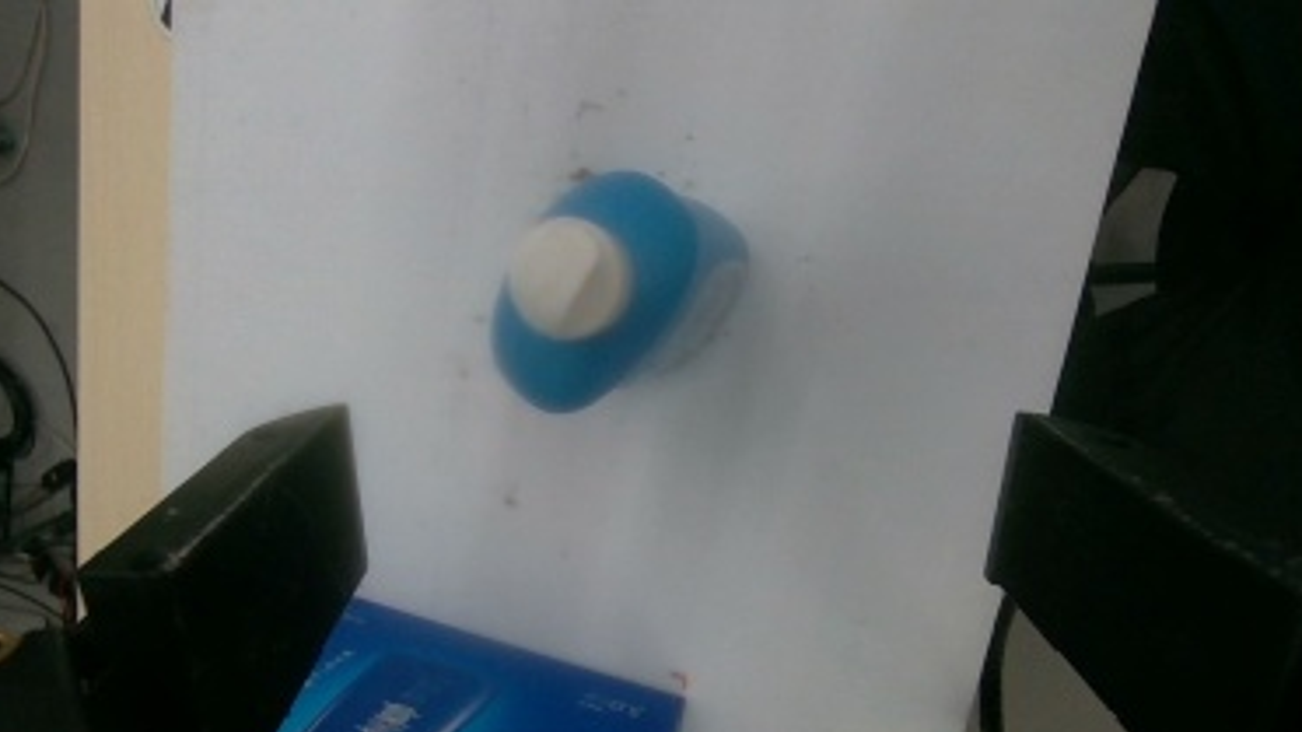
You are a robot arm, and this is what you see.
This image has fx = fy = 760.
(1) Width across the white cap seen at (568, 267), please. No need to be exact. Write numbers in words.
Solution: three centimetres
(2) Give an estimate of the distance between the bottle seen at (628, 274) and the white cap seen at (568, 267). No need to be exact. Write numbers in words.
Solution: two centimetres
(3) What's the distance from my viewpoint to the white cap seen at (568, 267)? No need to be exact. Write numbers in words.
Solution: twenty centimetres
